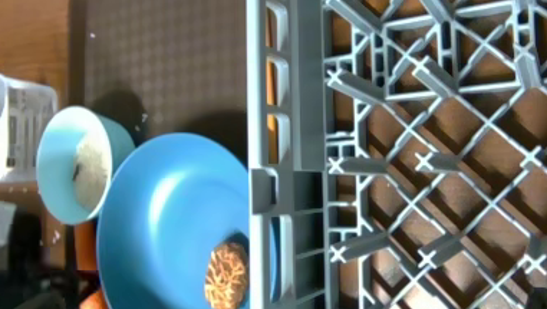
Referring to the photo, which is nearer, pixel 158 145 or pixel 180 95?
pixel 158 145

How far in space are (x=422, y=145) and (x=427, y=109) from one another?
0.028 meters

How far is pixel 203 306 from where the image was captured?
0.442 metres

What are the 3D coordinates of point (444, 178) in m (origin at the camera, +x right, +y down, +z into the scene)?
(0.123, 0.018, 0.329)

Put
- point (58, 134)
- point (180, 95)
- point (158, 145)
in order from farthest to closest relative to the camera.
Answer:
point (58, 134), point (180, 95), point (158, 145)

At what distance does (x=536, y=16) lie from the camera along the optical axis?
29.6 centimetres

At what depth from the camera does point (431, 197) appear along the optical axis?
1.096 ft

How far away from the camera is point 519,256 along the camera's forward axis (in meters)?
0.302

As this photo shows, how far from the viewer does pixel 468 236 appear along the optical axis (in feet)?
1.045

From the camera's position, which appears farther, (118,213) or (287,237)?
(118,213)

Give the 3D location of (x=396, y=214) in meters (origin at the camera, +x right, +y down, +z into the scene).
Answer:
(0.094, 0.046, 0.347)

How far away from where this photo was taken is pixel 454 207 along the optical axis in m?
0.325

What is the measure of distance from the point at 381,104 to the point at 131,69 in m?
0.291

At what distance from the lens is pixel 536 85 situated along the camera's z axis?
290 millimetres

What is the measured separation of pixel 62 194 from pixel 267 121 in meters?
0.306

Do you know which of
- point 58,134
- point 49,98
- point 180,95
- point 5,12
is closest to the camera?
point 180,95

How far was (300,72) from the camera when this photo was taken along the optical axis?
0.348 m

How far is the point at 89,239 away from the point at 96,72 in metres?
0.187

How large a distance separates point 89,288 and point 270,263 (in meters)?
0.242

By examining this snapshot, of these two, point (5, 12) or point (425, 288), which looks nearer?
point (425, 288)

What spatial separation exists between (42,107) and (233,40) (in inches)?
10.42

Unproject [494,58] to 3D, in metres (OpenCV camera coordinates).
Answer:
(0.151, -0.065, 0.308)

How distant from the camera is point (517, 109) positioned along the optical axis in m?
0.305
